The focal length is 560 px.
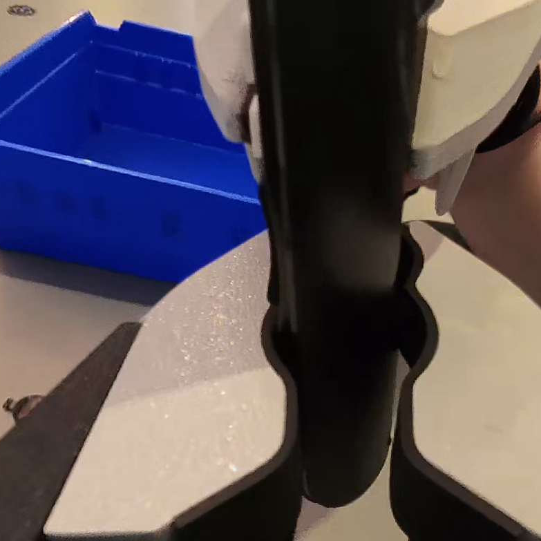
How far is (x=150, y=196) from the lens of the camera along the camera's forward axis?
357 millimetres

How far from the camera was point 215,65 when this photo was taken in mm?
93

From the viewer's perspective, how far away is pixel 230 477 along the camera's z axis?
70 mm

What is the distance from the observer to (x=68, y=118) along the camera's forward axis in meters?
0.51
